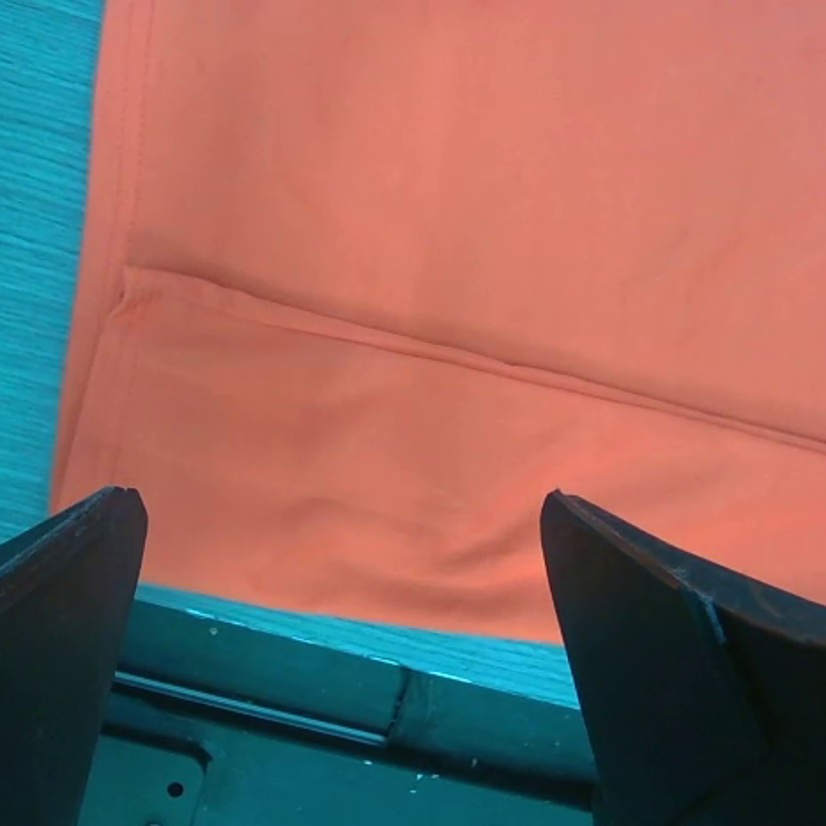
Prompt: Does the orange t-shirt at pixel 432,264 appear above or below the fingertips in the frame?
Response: Above

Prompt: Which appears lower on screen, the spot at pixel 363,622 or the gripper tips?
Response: The spot at pixel 363,622

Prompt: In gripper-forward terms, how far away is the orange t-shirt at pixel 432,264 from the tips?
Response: Approx. 13.1 centimeters

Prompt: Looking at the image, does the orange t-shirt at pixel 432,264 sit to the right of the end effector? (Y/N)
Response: Y

